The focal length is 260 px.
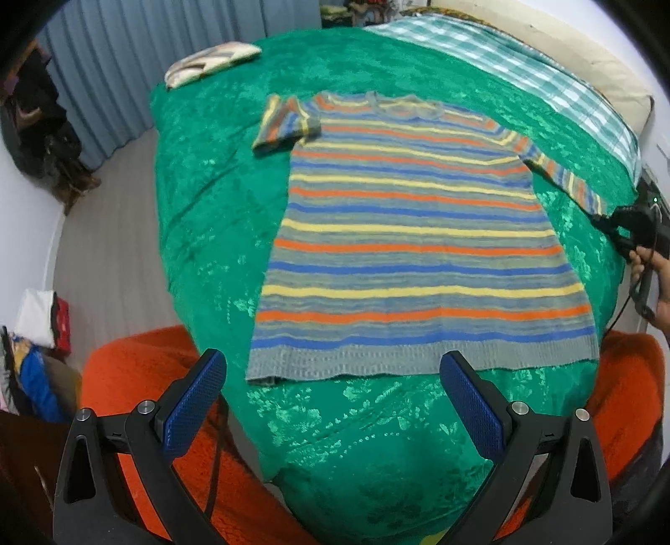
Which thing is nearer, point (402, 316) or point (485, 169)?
point (402, 316)

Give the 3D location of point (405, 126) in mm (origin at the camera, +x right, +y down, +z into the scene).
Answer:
(121, -250, 361)

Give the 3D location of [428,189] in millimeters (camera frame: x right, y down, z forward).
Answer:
(119, -109, 289)

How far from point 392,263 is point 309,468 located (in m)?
0.193

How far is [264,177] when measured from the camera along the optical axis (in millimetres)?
316

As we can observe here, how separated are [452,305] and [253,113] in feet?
1.572

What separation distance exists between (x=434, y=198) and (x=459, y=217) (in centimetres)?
3.9

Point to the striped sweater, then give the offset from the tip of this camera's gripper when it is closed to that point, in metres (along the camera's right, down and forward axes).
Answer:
(415, 239), offset (0.086, -0.075, 0.123)

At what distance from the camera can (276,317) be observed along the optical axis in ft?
0.722

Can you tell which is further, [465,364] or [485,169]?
[485,169]

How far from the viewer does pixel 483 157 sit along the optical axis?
1.057ft

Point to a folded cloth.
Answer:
[211,63]

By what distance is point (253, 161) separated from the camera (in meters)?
0.336

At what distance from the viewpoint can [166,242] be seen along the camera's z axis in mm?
290

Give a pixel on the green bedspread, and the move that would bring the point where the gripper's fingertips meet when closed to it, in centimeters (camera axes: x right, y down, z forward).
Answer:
(201, 201), offset (-17.5, -13.8, 17.4)

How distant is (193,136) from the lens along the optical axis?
396 millimetres

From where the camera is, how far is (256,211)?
0.290 metres

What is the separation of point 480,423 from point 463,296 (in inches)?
6.68

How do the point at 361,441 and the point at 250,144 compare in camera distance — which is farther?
the point at 250,144

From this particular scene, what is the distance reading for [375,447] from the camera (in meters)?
0.159
